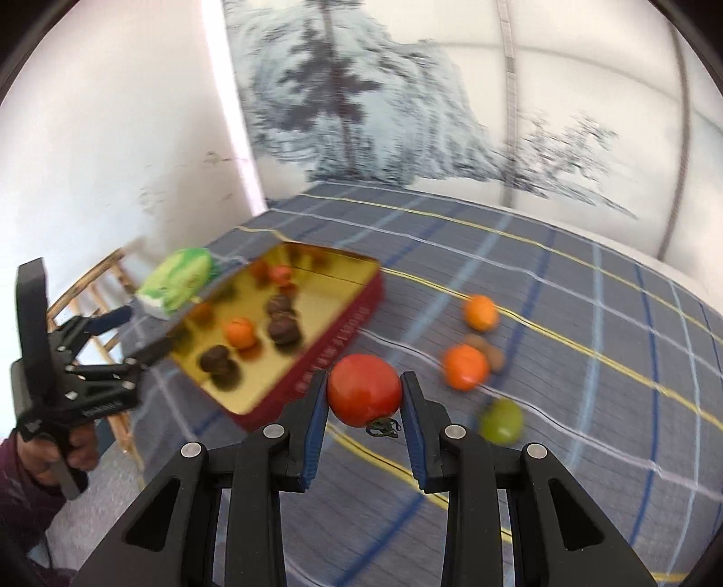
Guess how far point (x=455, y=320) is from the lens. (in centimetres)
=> Roughly 30.5 centimetres.
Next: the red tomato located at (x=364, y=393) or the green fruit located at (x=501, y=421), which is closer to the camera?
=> Going with the red tomato.
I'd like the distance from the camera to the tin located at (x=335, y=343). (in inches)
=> About 10.6 inches from the camera.
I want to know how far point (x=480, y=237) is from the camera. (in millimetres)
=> The camera is 452 millimetres from point (x=480, y=237).
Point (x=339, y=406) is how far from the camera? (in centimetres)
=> The camera is 10.5 centimetres from point (x=339, y=406).
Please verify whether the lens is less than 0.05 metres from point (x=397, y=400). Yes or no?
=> no
